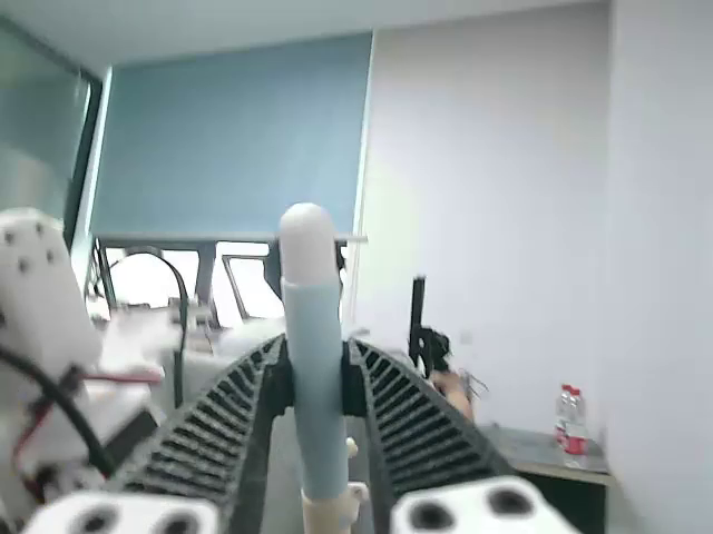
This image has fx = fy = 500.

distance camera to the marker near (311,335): 0.12 m
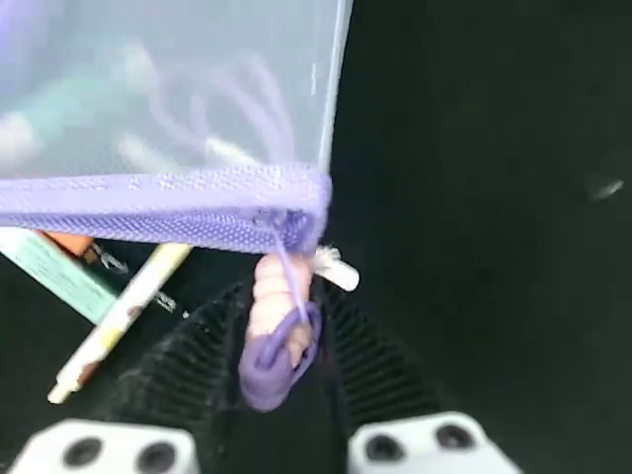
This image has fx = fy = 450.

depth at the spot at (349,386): 0.09 m
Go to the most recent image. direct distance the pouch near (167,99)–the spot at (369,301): 0.16 m
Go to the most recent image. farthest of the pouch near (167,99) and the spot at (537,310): The spot at (537,310)
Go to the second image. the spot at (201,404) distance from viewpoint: 0.09 m
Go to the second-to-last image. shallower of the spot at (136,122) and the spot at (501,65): The spot at (501,65)
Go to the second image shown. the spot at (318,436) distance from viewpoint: 0.27 m
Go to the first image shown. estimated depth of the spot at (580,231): 1.75 m
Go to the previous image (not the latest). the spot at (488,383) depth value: 1.79 m
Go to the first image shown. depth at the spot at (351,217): 2.09 m
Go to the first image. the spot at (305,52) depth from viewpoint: 2.34 m
